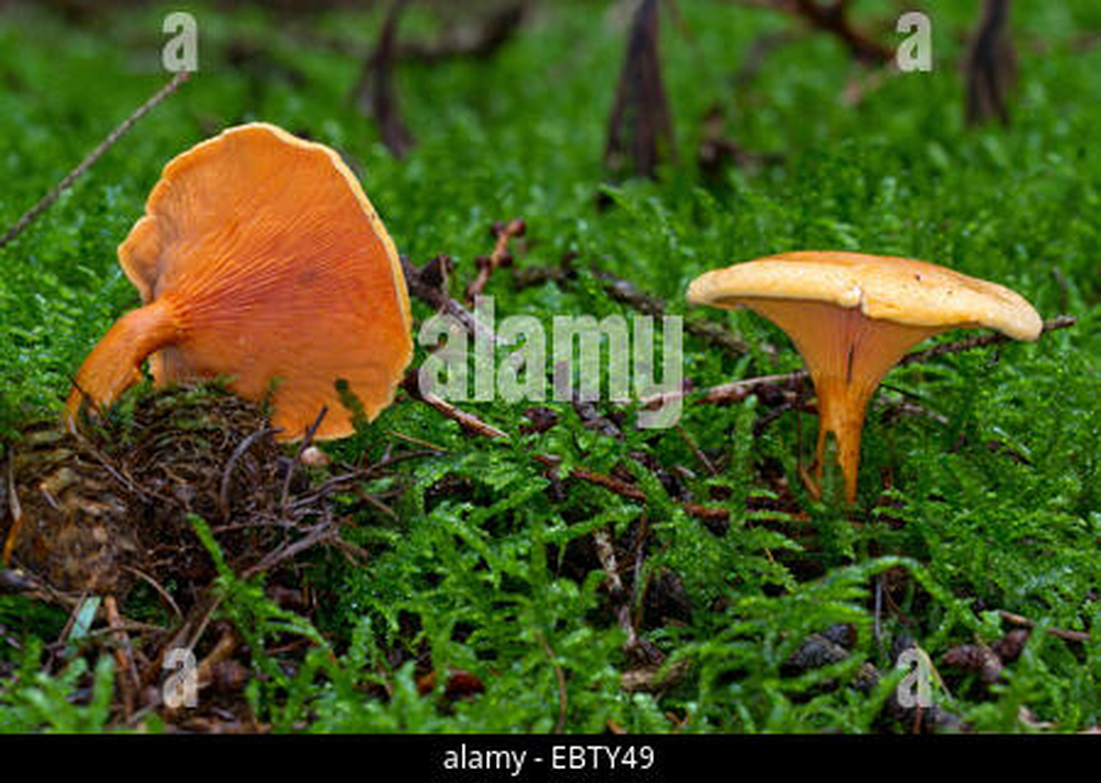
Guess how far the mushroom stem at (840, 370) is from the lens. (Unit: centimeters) 22.3 cm
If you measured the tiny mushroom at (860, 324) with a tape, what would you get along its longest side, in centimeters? 4.6 cm
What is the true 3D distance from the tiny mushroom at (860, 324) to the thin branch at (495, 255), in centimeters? 7.8 cm
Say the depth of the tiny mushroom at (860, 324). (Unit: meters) 0.215 m
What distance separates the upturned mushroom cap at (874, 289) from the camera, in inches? 7.8 in
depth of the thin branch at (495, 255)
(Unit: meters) 0.271 m
